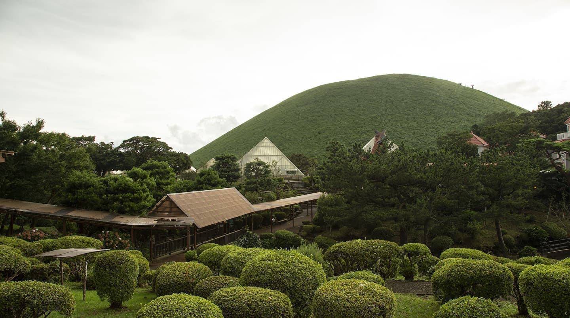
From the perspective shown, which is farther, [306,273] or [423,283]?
[423,283]

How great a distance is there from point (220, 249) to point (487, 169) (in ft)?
59.0

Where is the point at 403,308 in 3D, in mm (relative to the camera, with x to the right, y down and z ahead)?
(2924, 3686, 8195)

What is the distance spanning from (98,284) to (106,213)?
9.53 meters

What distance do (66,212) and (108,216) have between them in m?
1.75

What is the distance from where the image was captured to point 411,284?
11078 millimetres

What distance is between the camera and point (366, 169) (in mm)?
20453

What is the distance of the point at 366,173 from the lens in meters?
20.3

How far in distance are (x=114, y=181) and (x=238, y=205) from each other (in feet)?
23.5

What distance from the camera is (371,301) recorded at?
5.10 meters

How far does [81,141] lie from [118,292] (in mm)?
49880

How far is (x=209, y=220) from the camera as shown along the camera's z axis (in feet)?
54.2

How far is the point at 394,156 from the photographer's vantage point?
68.4ft

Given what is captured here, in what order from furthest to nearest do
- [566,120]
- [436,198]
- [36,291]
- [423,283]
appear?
[566,120]
[436,198]
[423,283]
[36,291]

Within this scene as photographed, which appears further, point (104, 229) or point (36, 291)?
point (104, 229)

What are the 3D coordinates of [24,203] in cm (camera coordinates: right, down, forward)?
(-1231, 208, 1569)

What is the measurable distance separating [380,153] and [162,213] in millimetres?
14330

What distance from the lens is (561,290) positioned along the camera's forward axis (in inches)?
227

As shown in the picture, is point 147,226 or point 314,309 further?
point 147,226

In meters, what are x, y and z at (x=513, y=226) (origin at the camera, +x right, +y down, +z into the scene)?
(16.64, 4.95, 24.23)

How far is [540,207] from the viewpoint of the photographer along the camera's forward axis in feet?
88.1

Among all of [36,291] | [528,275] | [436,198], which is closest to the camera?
[36,291]

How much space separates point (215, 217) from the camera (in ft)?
56.5
